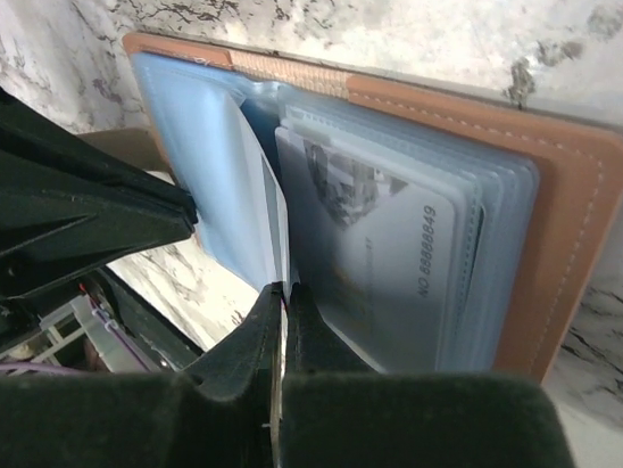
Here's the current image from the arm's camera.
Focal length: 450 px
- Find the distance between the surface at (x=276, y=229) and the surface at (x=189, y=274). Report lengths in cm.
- Roughly 15 centimeters
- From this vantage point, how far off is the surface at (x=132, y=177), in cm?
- Roughly 18 centimeters
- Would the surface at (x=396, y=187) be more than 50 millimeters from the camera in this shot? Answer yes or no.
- Yes
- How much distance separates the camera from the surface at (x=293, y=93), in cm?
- Roughly 11 centimeters
